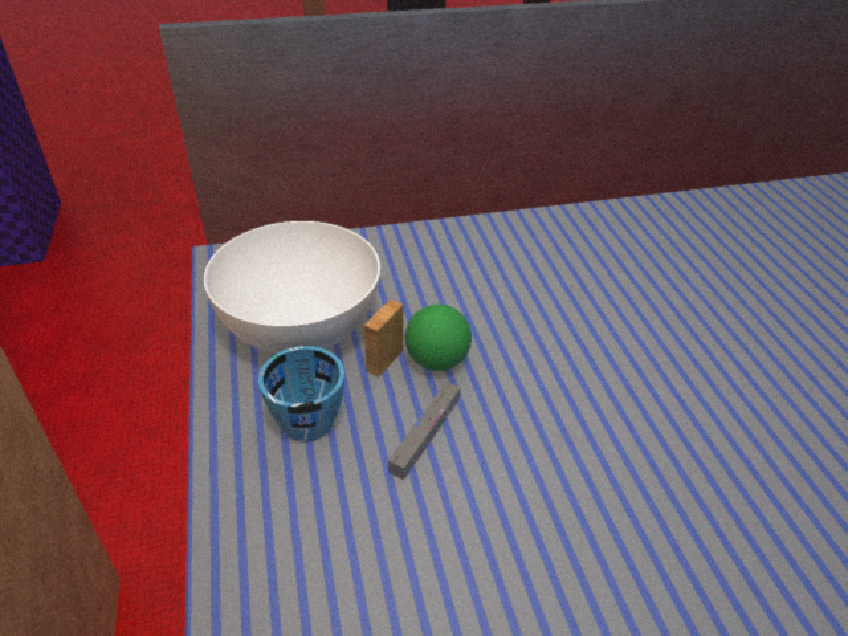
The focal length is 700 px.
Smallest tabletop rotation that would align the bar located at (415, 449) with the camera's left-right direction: 61 deg
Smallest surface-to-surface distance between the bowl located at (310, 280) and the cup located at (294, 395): 1.2 centimetres
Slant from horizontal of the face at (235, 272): 68 deg
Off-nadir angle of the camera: 49 deg
